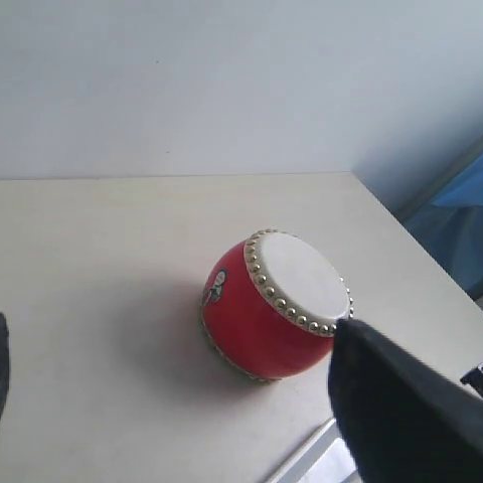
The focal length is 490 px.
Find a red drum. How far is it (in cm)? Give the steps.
Pixel: (273, 313)
Edge pixels: (222, 256), (324, 357)
Apparent span = √((324 − 222)² + (357 − 256)²) = 144 px
Actual span ≈ 13.3 cm
Depth = focal length × actual span / apparent span = 490 × 13.3 / 144 = 45.3 cm
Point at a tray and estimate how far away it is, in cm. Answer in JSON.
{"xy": [315, 465], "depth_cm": 45.7}
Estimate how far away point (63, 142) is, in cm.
52.2
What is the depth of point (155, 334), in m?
0.473
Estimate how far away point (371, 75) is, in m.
0.743
